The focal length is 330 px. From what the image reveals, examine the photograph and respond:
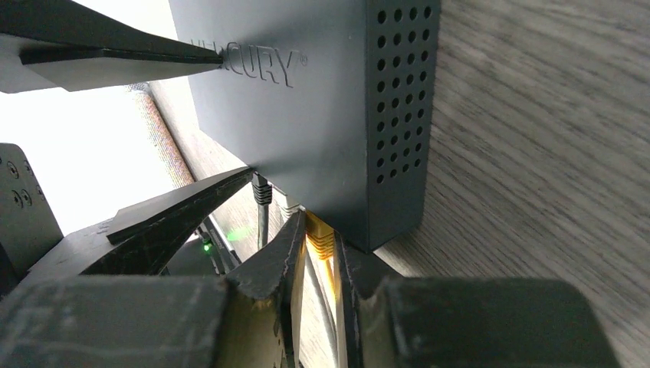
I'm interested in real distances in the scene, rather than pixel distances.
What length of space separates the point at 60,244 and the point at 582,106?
15.4cm

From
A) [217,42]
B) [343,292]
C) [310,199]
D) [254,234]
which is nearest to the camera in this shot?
[343,292]

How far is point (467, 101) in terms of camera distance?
8.4 centimetres

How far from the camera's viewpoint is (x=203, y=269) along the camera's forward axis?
399mm

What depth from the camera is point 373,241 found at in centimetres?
9.9

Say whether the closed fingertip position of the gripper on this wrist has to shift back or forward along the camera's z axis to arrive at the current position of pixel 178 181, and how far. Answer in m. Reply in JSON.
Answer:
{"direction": "forward", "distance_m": 0.273}

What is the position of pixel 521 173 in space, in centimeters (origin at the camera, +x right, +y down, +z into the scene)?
(4.7, -0.3, 7.9)

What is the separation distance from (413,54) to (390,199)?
0.04 meters

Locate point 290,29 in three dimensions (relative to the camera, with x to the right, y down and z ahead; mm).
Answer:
(-10, -43, 92)

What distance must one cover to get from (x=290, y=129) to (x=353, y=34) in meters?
0.04

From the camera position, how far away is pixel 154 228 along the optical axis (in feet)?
0.34

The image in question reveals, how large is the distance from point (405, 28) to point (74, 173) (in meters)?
0.67

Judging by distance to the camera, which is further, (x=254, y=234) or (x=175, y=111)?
(x=175, y=111)

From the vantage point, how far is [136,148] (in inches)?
23.79

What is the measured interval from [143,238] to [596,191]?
11.7 centimetres

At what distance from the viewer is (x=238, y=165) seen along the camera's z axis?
254 millimetres

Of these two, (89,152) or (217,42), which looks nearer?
(217,42)

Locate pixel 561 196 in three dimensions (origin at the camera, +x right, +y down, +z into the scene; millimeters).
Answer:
(52, 3, 73)

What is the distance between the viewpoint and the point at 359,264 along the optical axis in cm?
8.9

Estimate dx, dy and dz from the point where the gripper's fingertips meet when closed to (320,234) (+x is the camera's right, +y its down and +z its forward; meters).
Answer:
(0.001, 0.003, -0.016)

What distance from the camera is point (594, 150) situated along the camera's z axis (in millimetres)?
65

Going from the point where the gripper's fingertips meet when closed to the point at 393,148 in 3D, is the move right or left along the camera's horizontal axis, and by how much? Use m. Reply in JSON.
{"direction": "right", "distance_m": 0.021}

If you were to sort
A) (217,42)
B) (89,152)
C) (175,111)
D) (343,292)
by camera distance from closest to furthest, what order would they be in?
1. (343,292)
2. (217,42)
3. (175,111)
4. (89,152)

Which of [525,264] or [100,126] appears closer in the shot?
[525,264]

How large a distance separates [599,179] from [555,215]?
0.01m

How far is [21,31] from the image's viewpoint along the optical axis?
0.253 ft

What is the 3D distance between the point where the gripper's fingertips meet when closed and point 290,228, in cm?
2.9
